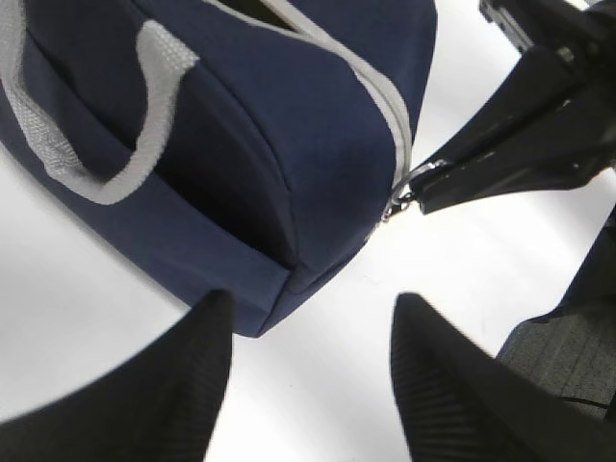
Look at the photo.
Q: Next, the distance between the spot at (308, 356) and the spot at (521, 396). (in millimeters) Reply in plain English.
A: Approximately 316 mm.
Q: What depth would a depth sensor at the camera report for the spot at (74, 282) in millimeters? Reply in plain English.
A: Close to 343 mm.
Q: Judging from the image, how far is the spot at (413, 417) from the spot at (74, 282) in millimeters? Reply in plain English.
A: Somewhere around 306 mm.
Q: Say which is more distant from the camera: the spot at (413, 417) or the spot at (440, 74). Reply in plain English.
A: The farther one is the spot at (440, 74).
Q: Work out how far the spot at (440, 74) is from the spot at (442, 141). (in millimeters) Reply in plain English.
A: About 84 mm, straight-line.
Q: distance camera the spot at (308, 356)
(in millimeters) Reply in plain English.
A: About 377 mm from the camera.
